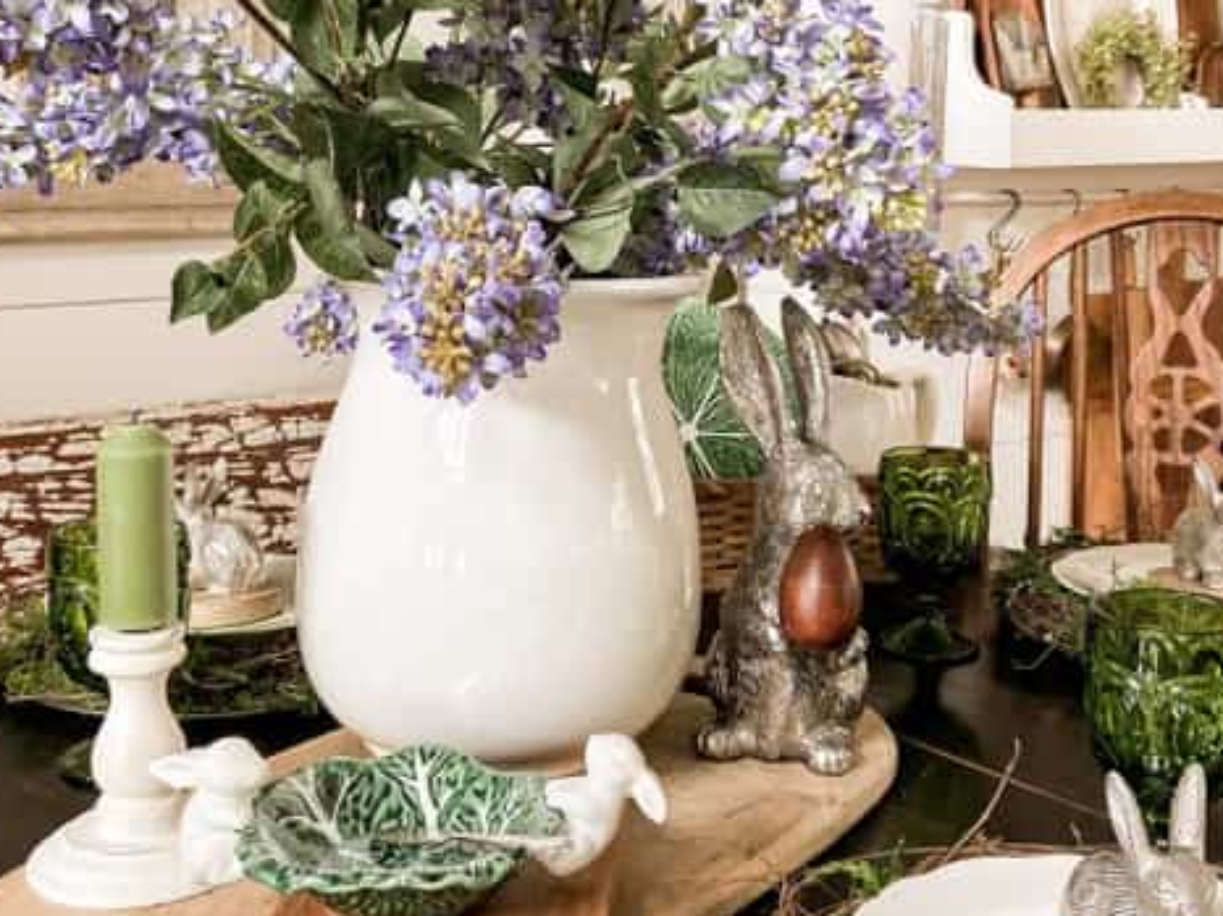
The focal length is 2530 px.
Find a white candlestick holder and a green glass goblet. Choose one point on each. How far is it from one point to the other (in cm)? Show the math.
White candlestick holder: at (124, 788), depth ≈ 128.6 cm
Green glass goblet: at (1169, 686), depth ≈ 131.1 cm
Offset in the image plane ≈ 53.9 cm
Depth offset = 131.1 - 128.6 = 2.5 cm
Distance = √(offset in the image plane² + depth offset²) = √(53.9² + 2.5²) = 54.0 cm
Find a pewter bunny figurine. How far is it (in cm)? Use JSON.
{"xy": [788, 507], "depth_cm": 146.3}
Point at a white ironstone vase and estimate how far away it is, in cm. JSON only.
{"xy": [505, 541], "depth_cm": 130.0}
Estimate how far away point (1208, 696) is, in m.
1.311
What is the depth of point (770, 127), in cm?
123.1
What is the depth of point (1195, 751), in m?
1.316
